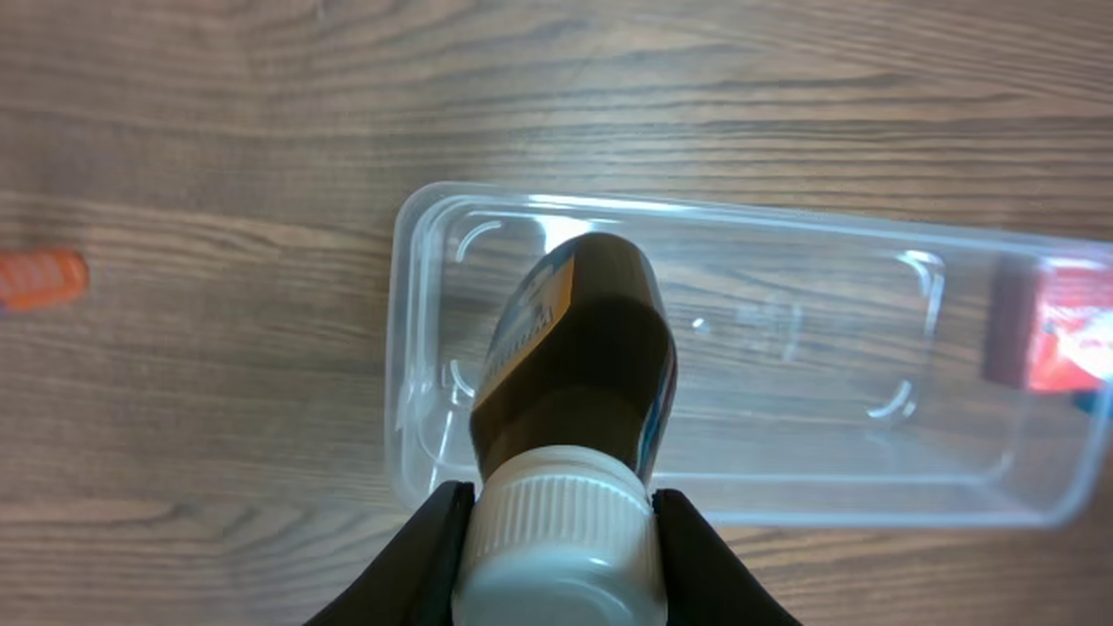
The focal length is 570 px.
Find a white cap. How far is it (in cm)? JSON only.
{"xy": [562, 562], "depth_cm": 7.0}
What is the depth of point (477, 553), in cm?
7.3
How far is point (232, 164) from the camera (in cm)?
28.2
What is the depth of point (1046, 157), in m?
0.34
